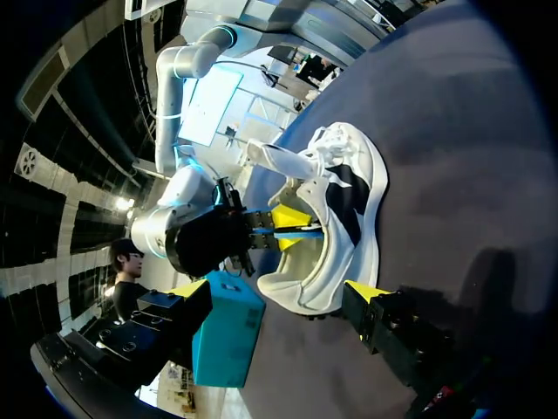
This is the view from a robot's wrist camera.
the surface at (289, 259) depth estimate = 21 cm.
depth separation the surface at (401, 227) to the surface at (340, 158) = 4 cm.
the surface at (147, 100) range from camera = 365 cm.
